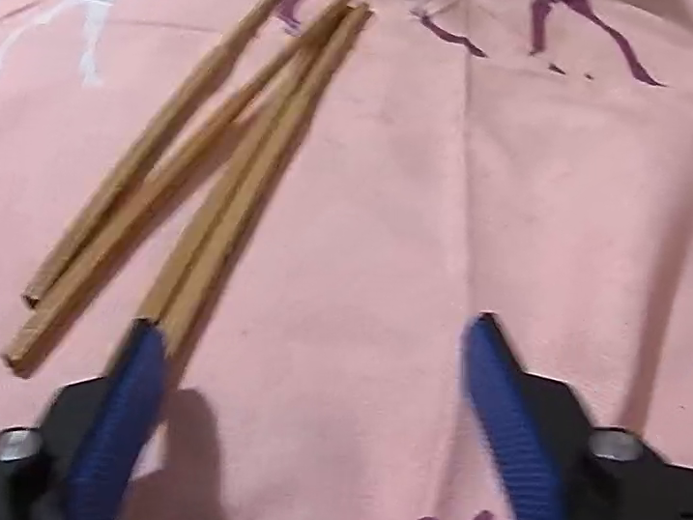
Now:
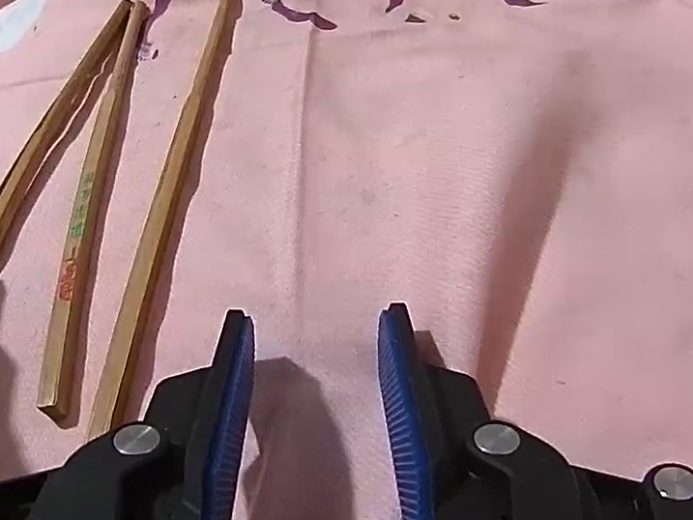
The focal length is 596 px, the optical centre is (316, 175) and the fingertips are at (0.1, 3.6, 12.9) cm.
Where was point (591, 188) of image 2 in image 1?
out of view
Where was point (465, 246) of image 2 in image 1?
[620, 277]
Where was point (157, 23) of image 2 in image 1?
[303, 4]
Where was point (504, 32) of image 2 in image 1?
[635, 102]
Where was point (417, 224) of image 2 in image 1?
[574, 250]
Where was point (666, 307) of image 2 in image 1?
out of view
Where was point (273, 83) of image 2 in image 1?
[432, 93]
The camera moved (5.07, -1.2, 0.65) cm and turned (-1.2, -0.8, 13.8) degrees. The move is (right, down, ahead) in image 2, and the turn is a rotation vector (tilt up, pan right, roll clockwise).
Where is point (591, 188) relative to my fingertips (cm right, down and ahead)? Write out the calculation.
Match in image 1: out of view, so can't triangulate
Depth by eye ~ 14.4 cm
Right of the camera ~ 7.2 cm
Down from the camera ~ 0.3 cm
Offset = (right, down, depth) - fingertips = (7.2, 0.3, 14.4) - (0.1, 3.6, 12.9) = (7.1, -3.3, 1.5) cm
If I closed now, would that point be between the fingertips? no
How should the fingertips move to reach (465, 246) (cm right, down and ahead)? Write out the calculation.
Match in image 1: (620, 277)
Lens distortion: too large to triangulate
Depth by eye ~ 13.6 cm
Right of the camera = (x - centre x) * depth / focal length = (465 - 316) * 13.6 / 596 = 3.4 cm
Down from the camera = (y - centre y) * depth / focal length = (246 - 175) * 13.6 / 596 = 1.6 cm
Offset = (right, down, depth) - fingertips = (3.4, 1.6, 13.6) - (0.1, 3.6, 12.9) = (3.3, -2.0, 0.7) cm
If I closed now, would that point be between the fingertips? maybe
